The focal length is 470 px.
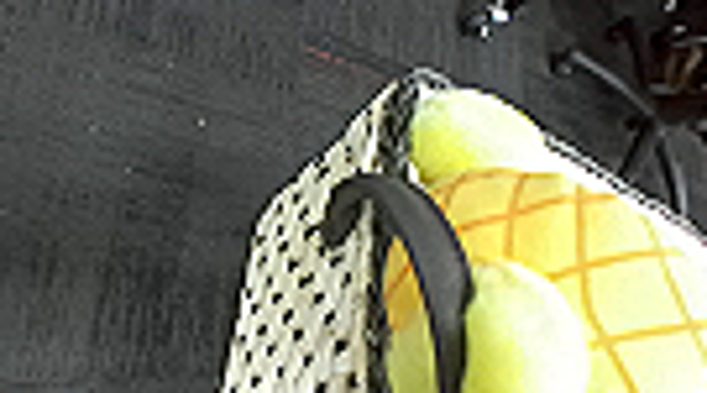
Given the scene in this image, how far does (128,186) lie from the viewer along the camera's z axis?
666 mm

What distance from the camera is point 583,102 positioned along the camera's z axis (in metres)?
1.406

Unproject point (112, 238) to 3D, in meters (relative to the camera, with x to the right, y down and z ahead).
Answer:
(-0.323, 0.057, 0.640)

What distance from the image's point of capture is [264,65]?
0.830 metres

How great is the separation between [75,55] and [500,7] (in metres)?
0.867

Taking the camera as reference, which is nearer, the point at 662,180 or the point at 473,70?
the point at 473,70

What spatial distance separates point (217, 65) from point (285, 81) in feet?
0.394

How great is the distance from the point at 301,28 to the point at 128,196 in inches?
17.35

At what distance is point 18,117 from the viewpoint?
2.014ft

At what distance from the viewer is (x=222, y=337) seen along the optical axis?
685 millimetres

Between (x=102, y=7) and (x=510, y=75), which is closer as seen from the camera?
(x=102, y=7)

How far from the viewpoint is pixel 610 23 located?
5.276 ft

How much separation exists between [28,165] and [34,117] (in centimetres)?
6.3

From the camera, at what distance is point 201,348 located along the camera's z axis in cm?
66.8

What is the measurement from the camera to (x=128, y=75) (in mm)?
700

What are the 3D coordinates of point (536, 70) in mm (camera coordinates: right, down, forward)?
(507, -346, 1300)

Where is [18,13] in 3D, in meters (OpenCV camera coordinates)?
(-0.435, -0.237, 0.641)

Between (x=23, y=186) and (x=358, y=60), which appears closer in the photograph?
(x=23, y=186)

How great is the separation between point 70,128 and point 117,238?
6.21 inches

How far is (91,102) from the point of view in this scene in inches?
26.20

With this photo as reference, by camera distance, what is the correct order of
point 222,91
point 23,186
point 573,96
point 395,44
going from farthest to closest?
point 573,96 → point 395,44 → point 222,91 → point 23,186

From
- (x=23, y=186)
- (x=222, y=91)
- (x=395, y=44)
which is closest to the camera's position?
(x=23, y=186)

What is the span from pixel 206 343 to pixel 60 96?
0.388m
